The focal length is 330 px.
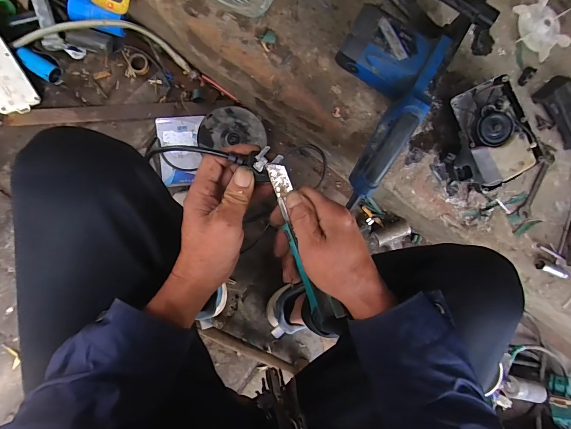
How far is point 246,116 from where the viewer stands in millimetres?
746

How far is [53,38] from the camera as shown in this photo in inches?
26.54

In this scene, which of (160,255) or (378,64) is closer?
(160,255)

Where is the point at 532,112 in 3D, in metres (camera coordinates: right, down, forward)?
(0.535, -0.221, 0.693)

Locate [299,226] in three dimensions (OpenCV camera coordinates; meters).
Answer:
(0.013, 0.011, 0.307)

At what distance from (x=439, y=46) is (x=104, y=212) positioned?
55.1cm

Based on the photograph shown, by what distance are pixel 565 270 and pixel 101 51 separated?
3.521ft

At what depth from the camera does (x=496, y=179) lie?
0.634 metres

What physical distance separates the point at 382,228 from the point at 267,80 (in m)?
0.435

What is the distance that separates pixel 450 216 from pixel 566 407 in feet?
1.942

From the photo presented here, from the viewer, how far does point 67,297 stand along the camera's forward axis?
0.295 meters

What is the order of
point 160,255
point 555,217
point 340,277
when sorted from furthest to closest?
point 555,217 > point 160,255 > point 340,277

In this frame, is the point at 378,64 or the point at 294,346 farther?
the point at 294,346

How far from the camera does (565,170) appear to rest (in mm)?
718

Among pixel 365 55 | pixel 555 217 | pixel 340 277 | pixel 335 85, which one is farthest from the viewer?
pixel 555 217

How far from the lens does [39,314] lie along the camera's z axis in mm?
299

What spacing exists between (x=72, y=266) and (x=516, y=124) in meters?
0.750

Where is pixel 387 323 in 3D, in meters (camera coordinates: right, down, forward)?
(0.088, 0.094, 0.283)

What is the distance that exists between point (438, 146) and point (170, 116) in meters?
0.582

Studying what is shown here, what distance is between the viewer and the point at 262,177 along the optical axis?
33.4 centimetres

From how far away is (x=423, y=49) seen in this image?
533 mm

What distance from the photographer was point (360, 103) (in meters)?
0.634
